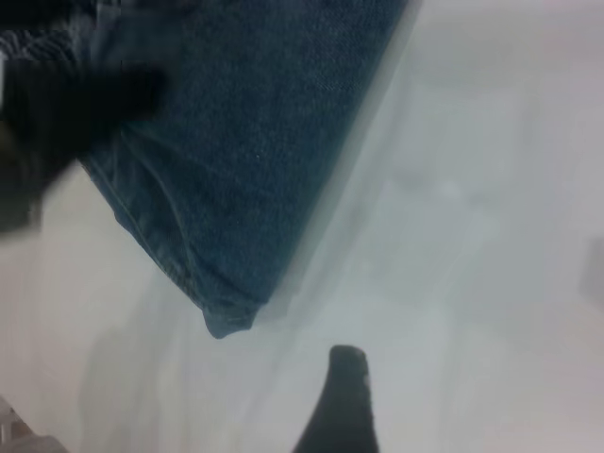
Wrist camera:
What's the distance from my viewpoint to the point at (x=509, y=45)? In cm, please. Roughly is fine.
about 20 centimeters
What's the distance from my viewpoint to the point at (x=34, y=373)? In cm, please. Roughly is fine.
about 58 centimeters
What's the distance from my viewpoint to the point at (x=510, y=71)? In cm, please. Roughly is fine.
about 20 centimeters
What's the distance from my viewpoint to the point at (x=430, y=58)? In cm, please. Roughly is fine.
about 22 centimeters
What's the distance from my viewpoint to the point at (x=420, y=86)? In cm, please. Roughly is fine.
about 23 centimeters
What's the distance from my viewpoint to the point at (x=56, y=298)? In cm, please. Roughly is fine.
about 52 centimeters
For the log: distance between the point at (x=430, y=58) and the point at (x=509, y=45)? In cm, please. Roughly is fine.
about 3 centimeters
Work out how far the point at (x=420, y=86) is from the point at (x=581, y=311). In cm, please. Roughly is fine.
about 10 centimeters
